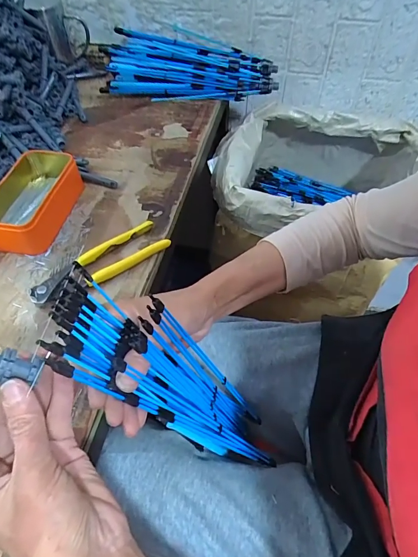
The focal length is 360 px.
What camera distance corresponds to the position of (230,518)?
334 millimetres

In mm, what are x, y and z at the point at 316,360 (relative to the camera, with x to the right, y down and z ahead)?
(134, 102, 442)

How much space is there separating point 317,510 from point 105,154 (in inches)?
21.25

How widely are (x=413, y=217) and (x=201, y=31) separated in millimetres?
544

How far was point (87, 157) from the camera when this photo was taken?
54.7 centimetres

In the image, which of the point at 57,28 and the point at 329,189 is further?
the point at 329,189

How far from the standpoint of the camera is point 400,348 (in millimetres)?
280

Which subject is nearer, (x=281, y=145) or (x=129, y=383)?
(x=129, y=383)

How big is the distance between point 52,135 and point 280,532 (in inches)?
23.07

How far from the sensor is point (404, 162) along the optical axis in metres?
0.767

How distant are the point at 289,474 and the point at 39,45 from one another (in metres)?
0.729

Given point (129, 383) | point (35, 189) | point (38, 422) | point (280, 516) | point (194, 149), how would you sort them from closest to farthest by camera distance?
point (38, 422), point (129, 383), point (280, 516), point (35, 189), point (194, 149)

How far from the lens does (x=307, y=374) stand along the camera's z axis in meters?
0.431

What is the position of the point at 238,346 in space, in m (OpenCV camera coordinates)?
(0.037, 0.082, 0.435)

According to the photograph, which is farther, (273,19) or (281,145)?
(281,145)

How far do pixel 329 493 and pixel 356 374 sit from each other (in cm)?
13.3

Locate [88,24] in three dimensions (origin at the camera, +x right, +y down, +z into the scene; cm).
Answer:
(-23.6, -49.7, 69.8)

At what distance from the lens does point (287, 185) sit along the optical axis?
80.2 centimetres

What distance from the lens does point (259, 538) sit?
1.067 ft

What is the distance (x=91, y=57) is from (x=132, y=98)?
6.60 inches

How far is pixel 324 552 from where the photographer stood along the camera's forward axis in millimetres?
329

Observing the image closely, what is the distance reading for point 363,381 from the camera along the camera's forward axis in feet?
1.379

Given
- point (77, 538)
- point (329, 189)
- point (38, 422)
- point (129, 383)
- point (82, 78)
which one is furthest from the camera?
point (329, 189)
